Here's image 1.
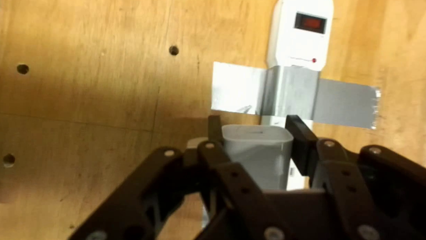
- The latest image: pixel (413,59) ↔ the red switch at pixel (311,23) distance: 152 mm
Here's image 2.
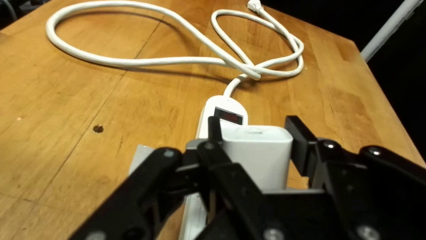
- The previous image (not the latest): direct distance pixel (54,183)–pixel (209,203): 182 mm
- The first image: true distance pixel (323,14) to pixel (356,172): 181 mm
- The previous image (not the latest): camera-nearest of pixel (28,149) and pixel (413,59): Pixel (28,149)
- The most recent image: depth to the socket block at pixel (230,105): 278 mm
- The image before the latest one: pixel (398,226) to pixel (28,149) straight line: 262 mm
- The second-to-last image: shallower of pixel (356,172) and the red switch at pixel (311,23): Pixel (356,172)
